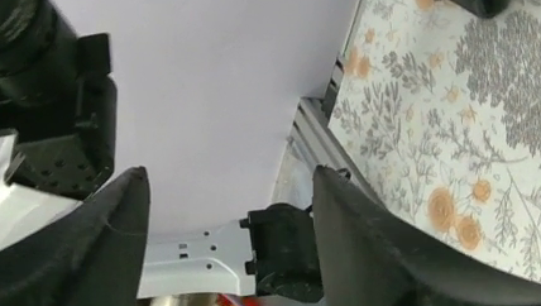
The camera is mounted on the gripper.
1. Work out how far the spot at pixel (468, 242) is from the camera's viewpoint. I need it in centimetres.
48.2 centimetres, roughly.
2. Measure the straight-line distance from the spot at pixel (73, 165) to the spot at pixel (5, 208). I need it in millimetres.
It's about 80 millimetres.
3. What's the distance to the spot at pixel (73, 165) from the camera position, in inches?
Close to 13.2 inches.
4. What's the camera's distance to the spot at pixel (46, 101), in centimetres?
The depth is 31.1 centimetres.
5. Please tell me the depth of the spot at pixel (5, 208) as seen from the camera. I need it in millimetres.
Somewhere near 374 millimetres.
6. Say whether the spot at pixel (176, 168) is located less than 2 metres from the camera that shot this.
yes
